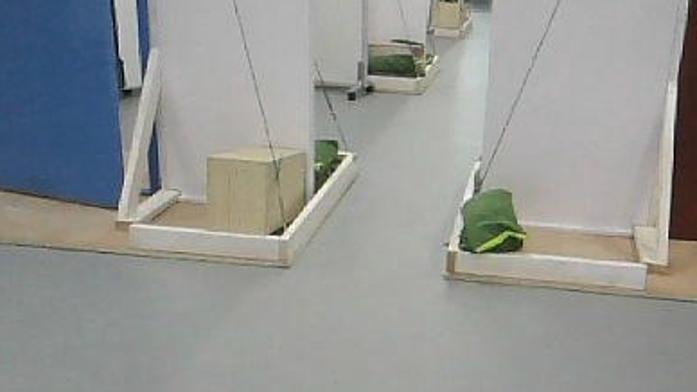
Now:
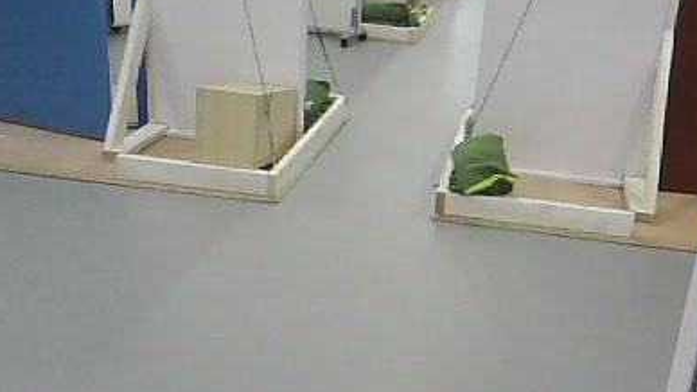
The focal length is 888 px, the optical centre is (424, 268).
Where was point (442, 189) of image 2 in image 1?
[453, 248]
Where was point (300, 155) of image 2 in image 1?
[311, 217]
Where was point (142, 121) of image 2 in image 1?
[155, 188]
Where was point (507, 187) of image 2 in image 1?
[517, 244]
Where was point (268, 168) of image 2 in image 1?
[279, 232]
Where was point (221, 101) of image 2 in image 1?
[231, 168]
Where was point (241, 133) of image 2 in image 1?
[252, 200]
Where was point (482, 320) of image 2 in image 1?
[497, 384]
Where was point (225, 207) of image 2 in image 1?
[238, 273]
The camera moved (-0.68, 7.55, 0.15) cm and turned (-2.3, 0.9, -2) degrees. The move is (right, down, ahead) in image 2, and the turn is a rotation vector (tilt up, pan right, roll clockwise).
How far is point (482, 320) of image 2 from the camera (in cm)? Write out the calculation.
Match in image 1: (497, 384)
Lens distortion: small
Corrected for the turn = (497, 384) rotated by (2.3, -0.9, 2) degrees = (479, 350)
Disparity in y = 350 - 320 = 30 px
Pixels from centre = 350 - 268 = 82 px
Depth = (focal length × move down - pixels from centre × move ahead) / disparity = (888 × 7.55 - 82 × 0.15) / 30 = (6704.4 - 12.3) / 30 = 6692.1 / 30 = 223.1 cm
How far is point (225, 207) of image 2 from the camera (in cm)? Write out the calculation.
Match in image 1: (238, 273)
Lens distortion: small
Corrected for the turn = (238, 273) rotated by (2.3, -0.9, 2) degrees = (224, 231)
Disparity in y = 231 - 207 = 24 px
Pixels from centre = 231 - 268 = -37 px
Depth = (focal length × move down - pixels from centre × move ahead) / disparity = (888 × 7.55 - (-37) × 0.15) / 24 = (6704.4 - (-5.55)) / 24 = 6709.95 / 24 = 279.6 cm
